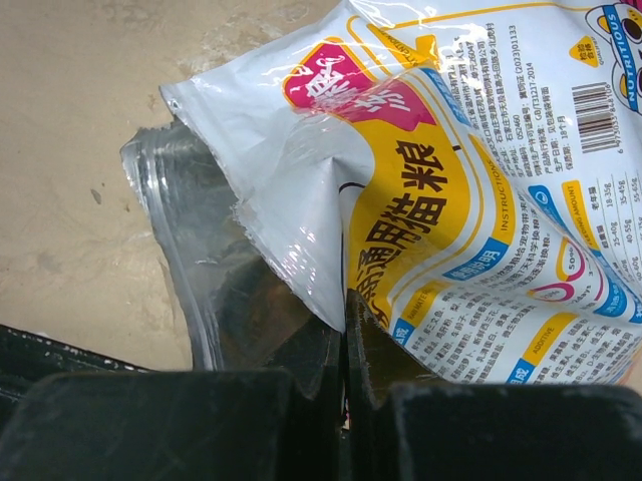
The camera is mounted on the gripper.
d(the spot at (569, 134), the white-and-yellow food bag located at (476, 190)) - 6.2 cm
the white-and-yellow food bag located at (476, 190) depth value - 14.7 cm
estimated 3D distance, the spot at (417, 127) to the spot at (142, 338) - 34.5 cm
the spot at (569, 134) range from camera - 17.4 cm
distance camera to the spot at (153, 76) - 37.0 cm
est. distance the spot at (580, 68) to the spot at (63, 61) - 39.0 cm
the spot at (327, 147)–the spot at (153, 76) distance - 29.9 cm
